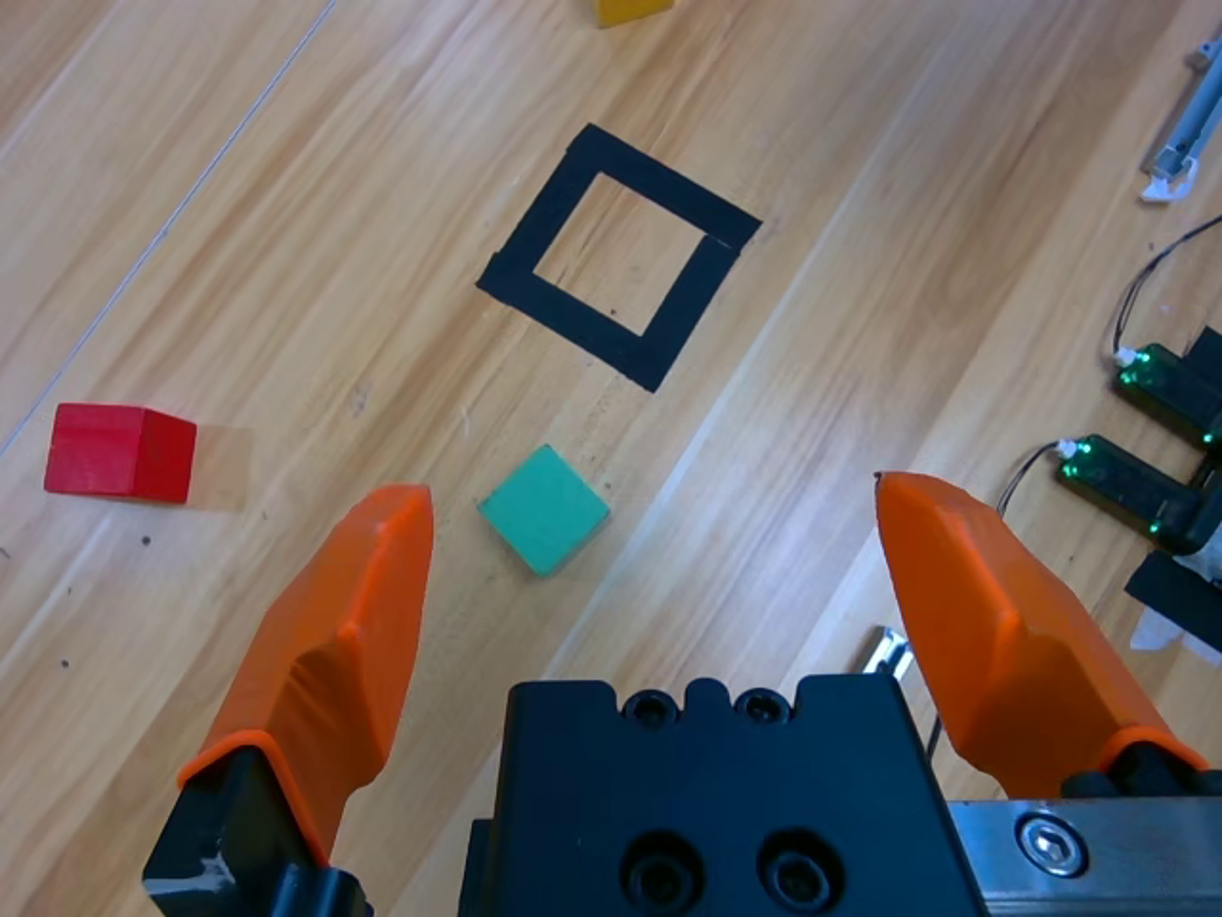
**Question:** For a 5 centimeters opening, is the black tape square at (x=646, y=354) narrow enough? Return a boolean.
**Answer:** False

**Question:** Does the teal-green cube at (x=545, y=511) have a width larger than 2 centimeters? Return a boolean.
**Answer:** True

**Question:** Grasp planning: width of the red cube at (x=111, y=449)? Answer in a sentence.
**Answer:** Width-wise, the red cube at (x=111, y=449) comes in at 3.9 centimeters.

**Question:** How far is the teal-green cube at (x=545, y=511) from where the picture was taken? Answer in a sentence.
**Answer:** The teal-green cube at (x=545, y=511) is at a depth of 31.0 centimeters.

**Question:** What's the length of the vector from the teal-green cube at (x=545, y=511) to the red cube at (x=111, y=449)? Answer in a sentence.
**Answer:** The vector from the teal-green cube at (x=545, y=511) to the red cube at (x=111, y=449) has a length of 19.0 centimeters.

